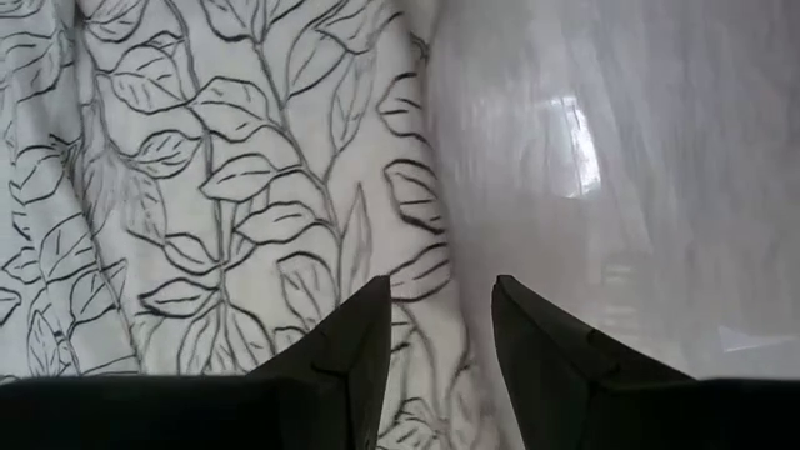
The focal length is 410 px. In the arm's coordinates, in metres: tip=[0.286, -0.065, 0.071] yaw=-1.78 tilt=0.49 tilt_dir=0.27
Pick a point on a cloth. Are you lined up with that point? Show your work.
Cloth: at (218, 183)
Going straight down, the gripper lands at: (463, 281)
Error right in the picture ~ -0.115 m
Error up in the picture ~ 0.045 m
Picture right, in the arm's axes = (cos(yaw), sin(yaw)) = (cos(-1.78), sin(-1.78)) = (-0.208, -0.978)
Picture up, in the arm's axes = (-sin(yaw), cos(yaw)) = (0.978, -0.208)
Move = error right * picture right + error up * picture up = -0.115 * (-0.208, -0.978) + 0.045 * (0.978, -0.208) = (0.068, 0.103) m
Target = tip + move = (0.286, -0.065) + (0.068, 0.103) = (0.354, 0.038) m
Length of the move = sqrt(0.068**2 + 0.103**2) = 0.123 m
Lined up (within 0.02 m)? 0.123 >= 0.02, so no
